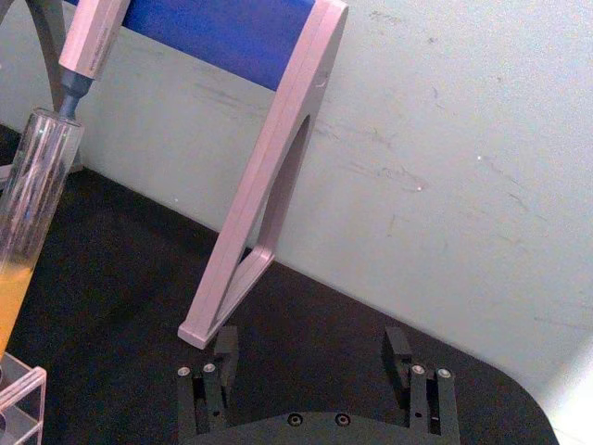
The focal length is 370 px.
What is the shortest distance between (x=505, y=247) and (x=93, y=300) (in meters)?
0.402

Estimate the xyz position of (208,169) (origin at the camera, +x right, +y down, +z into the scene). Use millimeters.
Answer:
(-104, -65, 447)

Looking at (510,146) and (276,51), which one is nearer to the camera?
(276,51)

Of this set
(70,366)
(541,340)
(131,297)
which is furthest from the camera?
(541,340)

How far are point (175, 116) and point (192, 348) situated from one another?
0.274 metres

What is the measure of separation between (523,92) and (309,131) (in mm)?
202

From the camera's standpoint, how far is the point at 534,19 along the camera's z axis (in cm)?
31.1

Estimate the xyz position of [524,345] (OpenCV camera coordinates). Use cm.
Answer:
(26.3, 14.0, 41.1)

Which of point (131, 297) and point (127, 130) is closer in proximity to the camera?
point (131, 297)

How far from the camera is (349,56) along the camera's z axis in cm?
35.8

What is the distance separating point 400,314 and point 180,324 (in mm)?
261

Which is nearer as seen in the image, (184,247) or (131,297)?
(131,297)

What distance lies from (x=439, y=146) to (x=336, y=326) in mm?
212

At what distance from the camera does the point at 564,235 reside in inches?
14.34

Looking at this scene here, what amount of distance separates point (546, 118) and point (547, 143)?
0.92 inches

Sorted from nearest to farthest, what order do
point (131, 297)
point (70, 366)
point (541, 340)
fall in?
point (70, 366) → point (131, 297) → point (541, 340)

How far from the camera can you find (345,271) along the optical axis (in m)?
0.440

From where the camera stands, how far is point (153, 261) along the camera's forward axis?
1.225ft

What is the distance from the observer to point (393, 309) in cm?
44.1

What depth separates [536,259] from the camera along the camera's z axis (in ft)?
1.241

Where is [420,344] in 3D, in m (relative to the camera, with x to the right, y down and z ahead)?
(0.141, 0.136, 0.405)

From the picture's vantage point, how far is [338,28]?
0.829 feet

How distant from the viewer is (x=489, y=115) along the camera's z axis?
345mm
